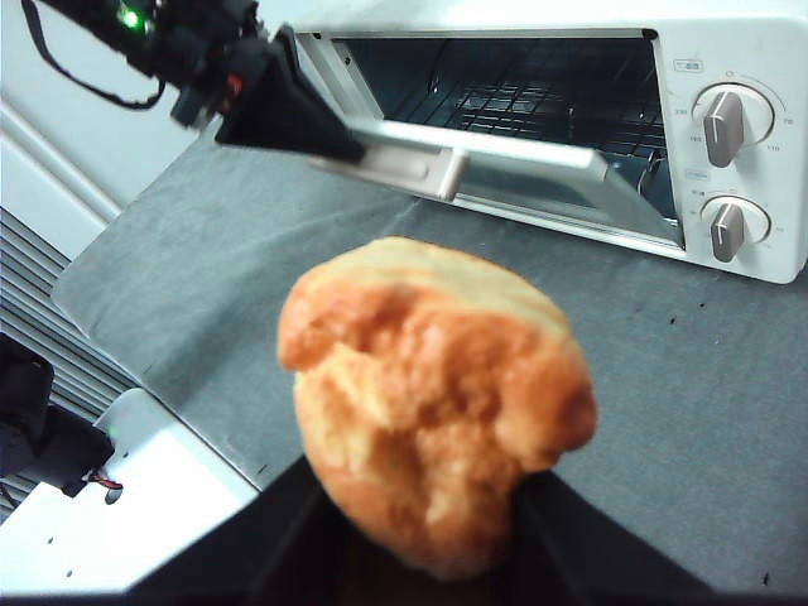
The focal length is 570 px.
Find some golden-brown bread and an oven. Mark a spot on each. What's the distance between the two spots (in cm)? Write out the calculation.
Golden-brown bread: at (431, 390), depth ≈ 7.9 cm
Oven: at (745, 52), depth ≈ 24.3 cm
Offset across the image ≈ 18.2 cm
Depth offset = 24.3 − 7.9 = 16.4 cm
Straight-line distance = √(offset across the image² + depth offset²) = √(18.2² + 16.4²) = 24.5 cm
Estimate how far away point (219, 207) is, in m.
0.741
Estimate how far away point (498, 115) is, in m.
0.536
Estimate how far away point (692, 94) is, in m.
0.275
